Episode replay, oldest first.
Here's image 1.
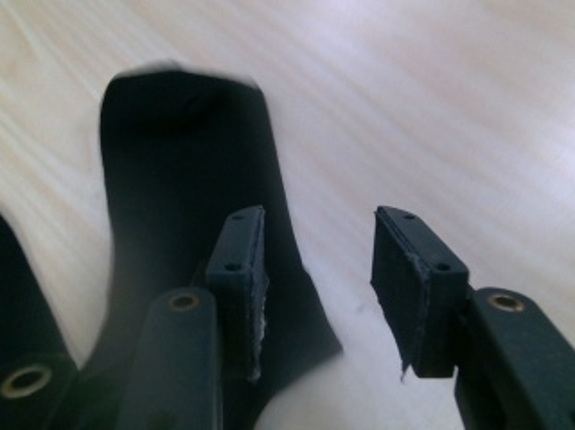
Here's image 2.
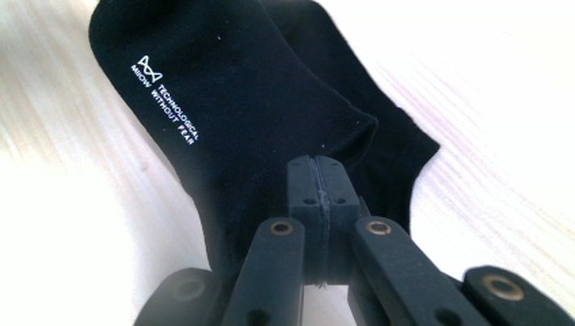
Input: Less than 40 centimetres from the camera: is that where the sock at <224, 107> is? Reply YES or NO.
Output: YES
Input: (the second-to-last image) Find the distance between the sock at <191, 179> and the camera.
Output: 19.0 centimetres
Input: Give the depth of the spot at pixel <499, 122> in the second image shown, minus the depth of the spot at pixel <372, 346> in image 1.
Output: 2.6 centimetres
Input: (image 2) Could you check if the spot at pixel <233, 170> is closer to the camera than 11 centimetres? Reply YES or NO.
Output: NO
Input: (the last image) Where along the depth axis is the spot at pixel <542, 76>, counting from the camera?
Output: 19.4 centimetres
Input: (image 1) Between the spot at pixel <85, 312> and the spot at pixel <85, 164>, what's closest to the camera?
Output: the spot at pixel <85, 312>
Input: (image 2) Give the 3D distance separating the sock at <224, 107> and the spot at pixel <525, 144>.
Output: 18.6 centimetres
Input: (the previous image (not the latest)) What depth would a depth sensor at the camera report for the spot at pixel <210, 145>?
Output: 19.9 centimetres
